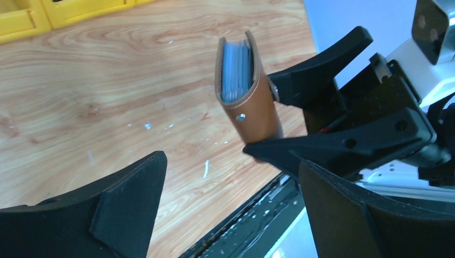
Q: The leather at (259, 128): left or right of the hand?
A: Right.
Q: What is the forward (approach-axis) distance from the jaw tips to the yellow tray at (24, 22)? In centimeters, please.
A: Still 17 centimeters.
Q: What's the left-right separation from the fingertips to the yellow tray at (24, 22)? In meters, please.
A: Close to 0.23 meters left.
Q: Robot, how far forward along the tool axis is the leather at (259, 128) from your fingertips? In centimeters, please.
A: Something like 4 centimeters.
